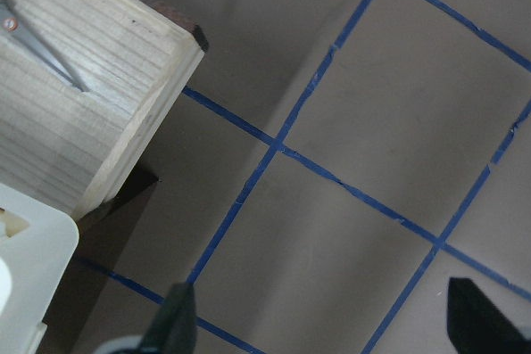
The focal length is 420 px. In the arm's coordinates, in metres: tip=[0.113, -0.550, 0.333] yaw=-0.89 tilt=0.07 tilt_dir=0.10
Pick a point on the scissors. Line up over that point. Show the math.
Scissors: pixel (12, 26)
Where the gripper would land: (287, 173)
Error right in the image ≈ -0.240 m
Error up in the image ≈ 0.150 m
Image right, in the arm's axes = (cos(yaw), sin(yaw)) = (cos(-0.89), sin(-0.89)) = (0.629, -0.777)
Image up, in the arm's axes = (-sin(yaw), cos(yaw)) = (0.777, 0.629)
Move = error right × image right + error up × image up = -0.240 × (0.629, -0.777) + 0.150 × (0.777, 0.629) = (-0.034, 0.281) m
Goal = tip + move = (0.113, -0.550) + (-0.034, 0.281) = (0.079, -0.269) m
Length of the move = √((-0.034)² + 0.281²) = 0.283 m
Lined up already (within 0.02 m)? 0.283 ≥ 0.02, so no
